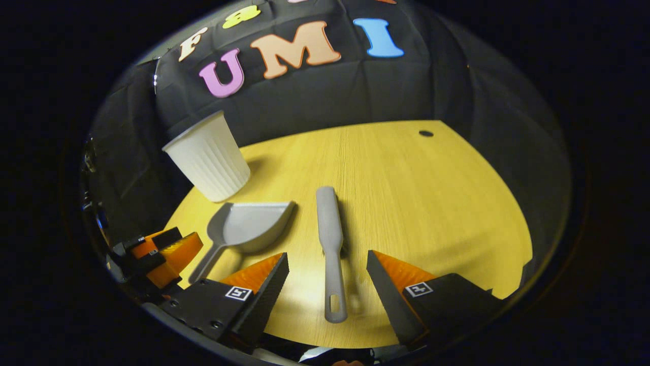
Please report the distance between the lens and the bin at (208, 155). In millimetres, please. 342mm
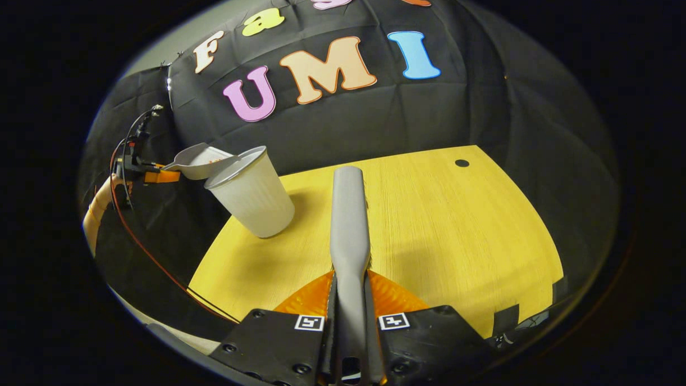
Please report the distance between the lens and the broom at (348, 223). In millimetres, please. 148mm
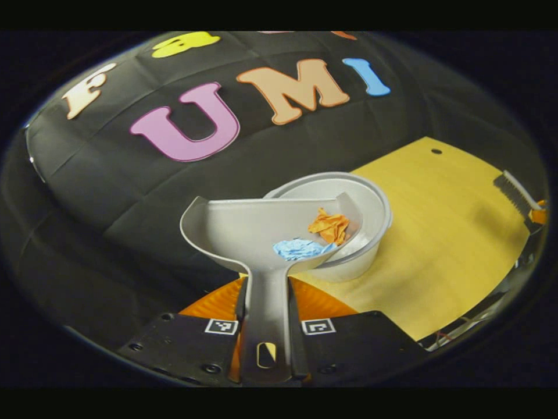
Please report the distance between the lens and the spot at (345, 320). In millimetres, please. 70mm
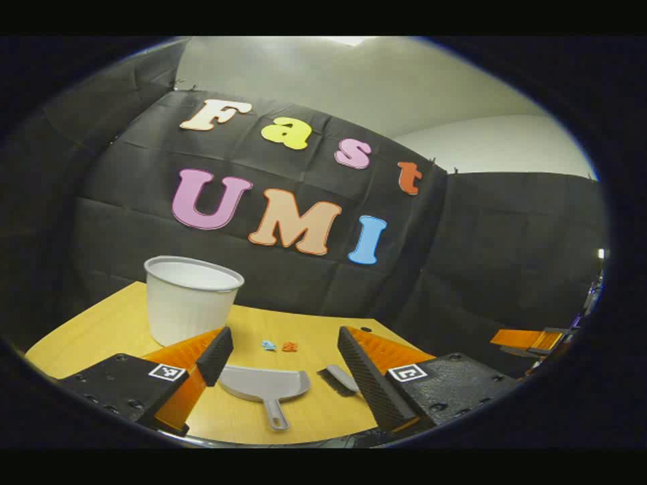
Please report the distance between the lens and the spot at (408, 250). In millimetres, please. 1096mm
